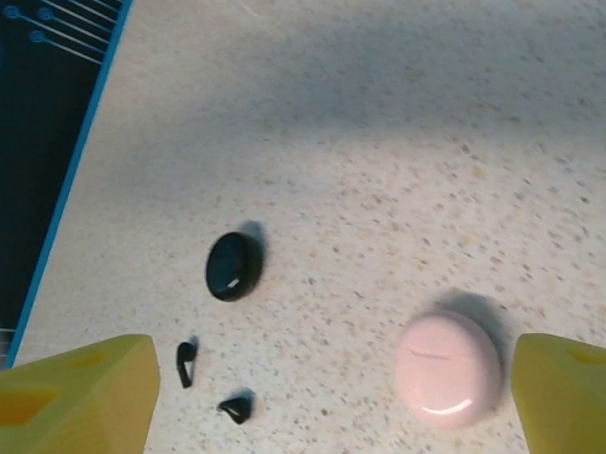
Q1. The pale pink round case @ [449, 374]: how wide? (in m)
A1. roughly 0.045 meters

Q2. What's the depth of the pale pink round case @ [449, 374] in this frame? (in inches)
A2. roughly 7.9 inches

